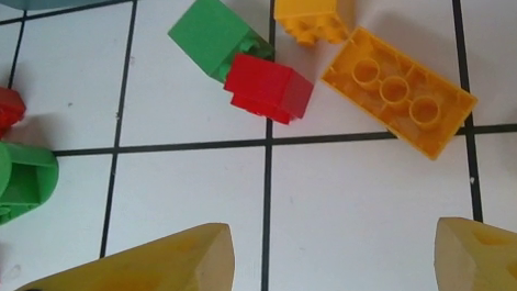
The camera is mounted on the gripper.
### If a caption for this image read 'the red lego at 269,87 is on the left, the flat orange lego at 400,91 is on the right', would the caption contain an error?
no

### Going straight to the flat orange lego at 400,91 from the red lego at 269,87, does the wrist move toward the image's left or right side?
right

